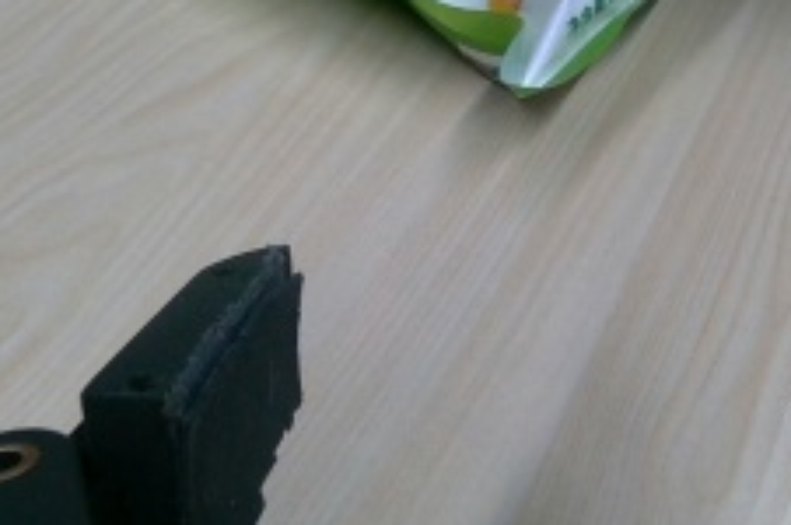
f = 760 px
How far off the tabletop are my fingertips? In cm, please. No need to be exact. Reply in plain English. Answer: The drop is 7 cm.
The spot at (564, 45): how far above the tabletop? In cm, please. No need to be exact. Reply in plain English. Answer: It's 3 cm up.
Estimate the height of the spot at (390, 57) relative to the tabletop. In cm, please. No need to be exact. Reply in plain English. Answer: Its height is 0 cm.
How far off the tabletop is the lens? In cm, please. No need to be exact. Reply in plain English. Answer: The camera is at 16 cm.
